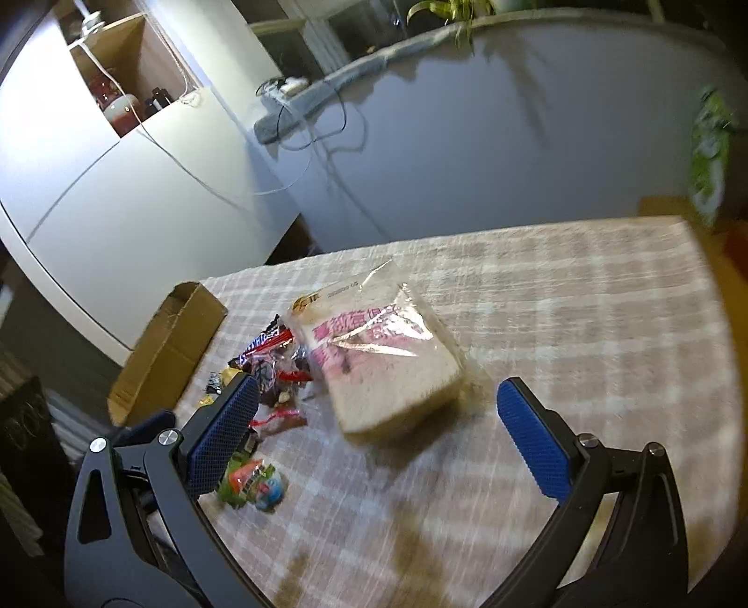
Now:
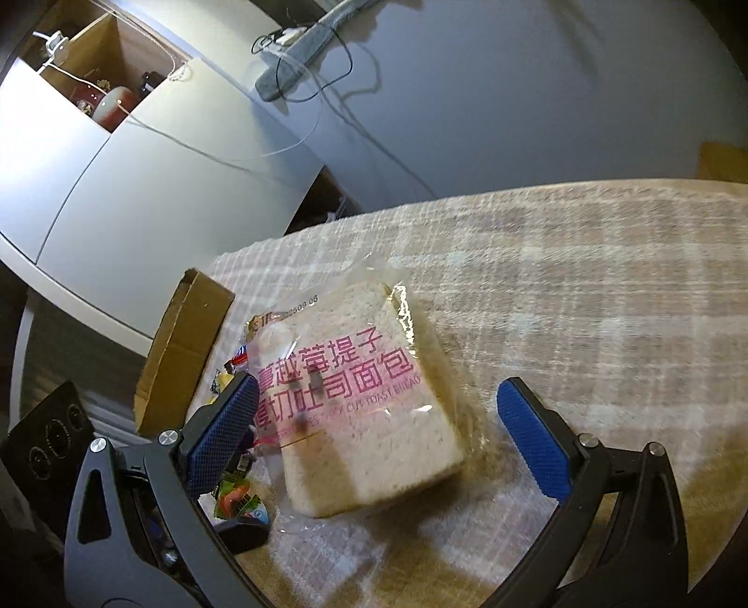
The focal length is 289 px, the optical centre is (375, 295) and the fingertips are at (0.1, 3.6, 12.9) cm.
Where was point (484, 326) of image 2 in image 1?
[460, 311]
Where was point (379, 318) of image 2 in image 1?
[397, 301]
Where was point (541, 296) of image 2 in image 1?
[496, 292]
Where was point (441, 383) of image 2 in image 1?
[439, 338]
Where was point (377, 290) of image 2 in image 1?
[392, 285]
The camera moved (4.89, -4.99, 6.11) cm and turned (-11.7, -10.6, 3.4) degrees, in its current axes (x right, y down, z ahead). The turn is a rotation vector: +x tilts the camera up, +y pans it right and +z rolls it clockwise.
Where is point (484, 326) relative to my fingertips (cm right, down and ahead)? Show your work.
Match in image 1: (460, 311)
Lens distortion: small
With the camera's turn undone = (460, 311) rotated by (11.7, 10.6, -3.4) degrees = (523, 243)
Disparity in y = 243 − 326 = -83 px
Pixels from centre = 243 − 295 = -52 px
Depth = (focal length × move down − pixels from centre × move ahead) / disparity = (289 × (-4.99) − (-52) × 6.11) / (-83) = (-1442.11 − (-317.72)) / (-83) = -1124.39 / (-83) = 13.5 cm
Right of the camera ≈ 5.4 cm
Down from the camera ≈ 1.5 cm
From the fingertips = (right, down, depth) − fingertips = (5.4, 1.5, 13.5) − (0.1, 3.6, 12.9) = (5.3, -2.1, 0.6) cm
Between the fingers? no
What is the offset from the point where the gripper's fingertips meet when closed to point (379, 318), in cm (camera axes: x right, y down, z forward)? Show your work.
Match in image 1: (397, 301)
Lens distortion: small
With the camera's turn undone = (397, 301) rotated by (11.7, 10.6, -3.4) degrees = (452, 237)
Disparity in y = 237 − 318 = -81 px
Pixels from centre = 237 − 295 = -58 px
Depth = (focal length × move down − pixels from centre × move ahead) / disparity = (289 × (-4.99) − (-58) × 6.11) / (-81) = (-1442.11 − (-354.38)) / (-81) = -1087.73 / (-81) = 13.4 cm
Right of the camera = (x − centre x) × depth / focal length = (379 − 375) × 13.4 / 289 = 0.2 cm
Down from the camera = (y − centre y) × depth / focal length = (318 − 295) × 13.4 / 289 = 1.1 cm
From the fingertips = (right, down, depth) − fingertips = (0.2, 1.1, 13.4) − (0.1, 3.6, 12.9) = (0.1, -2.5, 0.5) cm
Between the fingers? no
